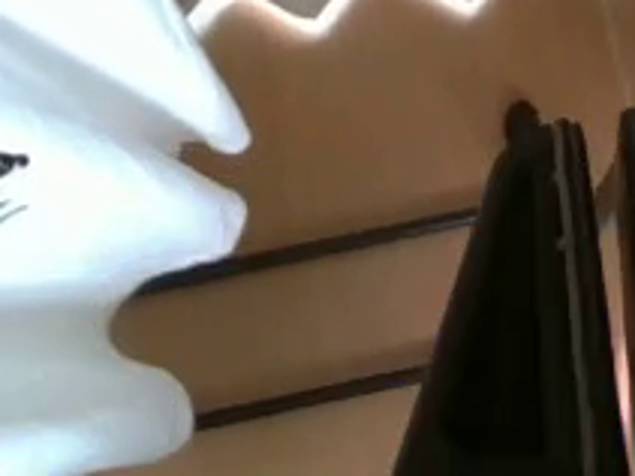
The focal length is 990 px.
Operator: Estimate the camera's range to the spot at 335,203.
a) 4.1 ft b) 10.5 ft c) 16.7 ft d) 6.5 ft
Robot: a) 4.1 ft
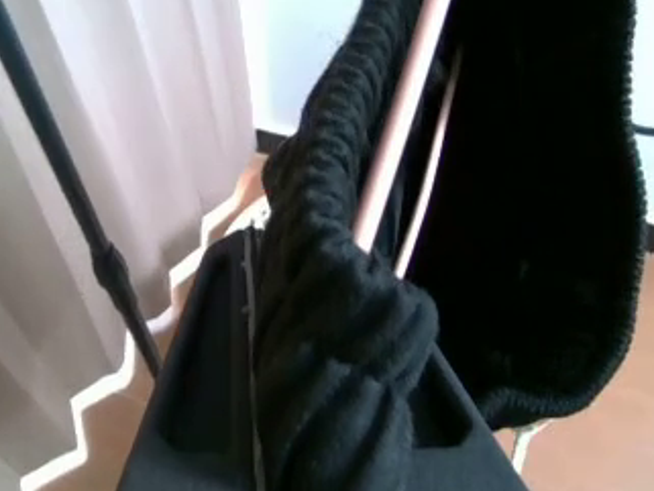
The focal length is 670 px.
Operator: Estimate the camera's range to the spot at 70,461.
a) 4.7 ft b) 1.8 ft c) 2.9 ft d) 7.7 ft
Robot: a) 4.7 ft
